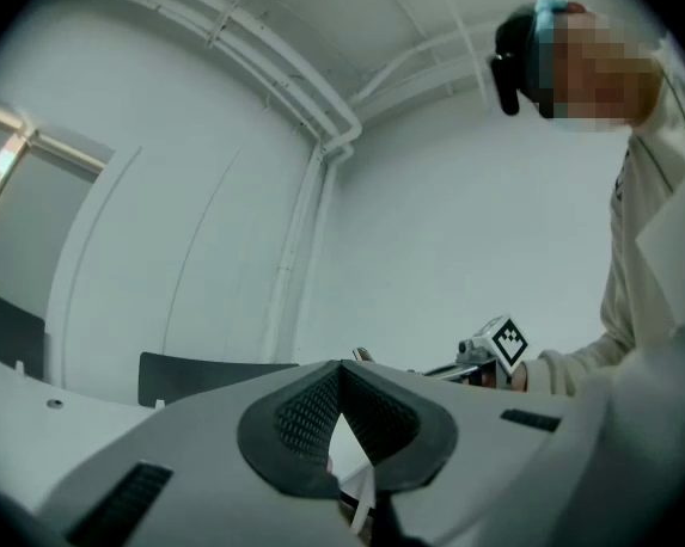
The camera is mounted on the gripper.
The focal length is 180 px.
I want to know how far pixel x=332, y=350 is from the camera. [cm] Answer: About 115.2 cm
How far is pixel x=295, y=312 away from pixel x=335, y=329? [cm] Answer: About 29.4 cm
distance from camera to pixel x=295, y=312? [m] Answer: About 1.123 m
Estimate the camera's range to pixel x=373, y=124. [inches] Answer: About 67.5 in
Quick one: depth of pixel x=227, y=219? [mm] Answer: About 875 mm
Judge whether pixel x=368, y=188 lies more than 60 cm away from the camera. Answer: Yes
